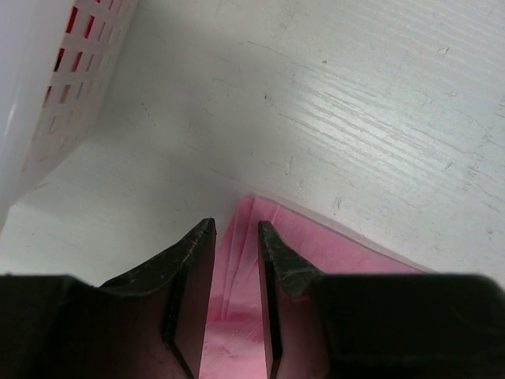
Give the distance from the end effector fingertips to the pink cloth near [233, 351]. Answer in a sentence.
I'd put it at 79 millimetres.
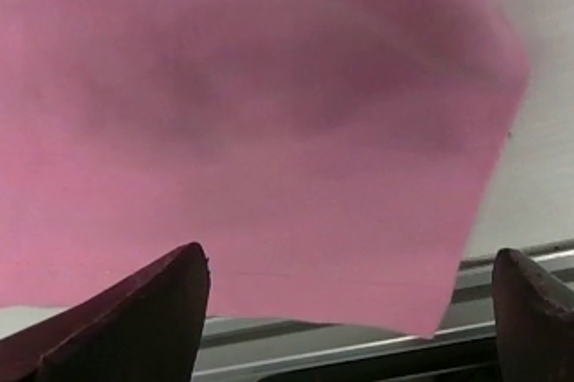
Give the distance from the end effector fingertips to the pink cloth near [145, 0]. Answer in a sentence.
I'd put it at 66 millimetres.
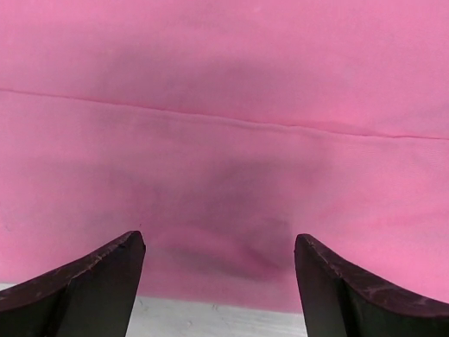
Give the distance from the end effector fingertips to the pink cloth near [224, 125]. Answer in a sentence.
I'd put it at 52 millimetres.
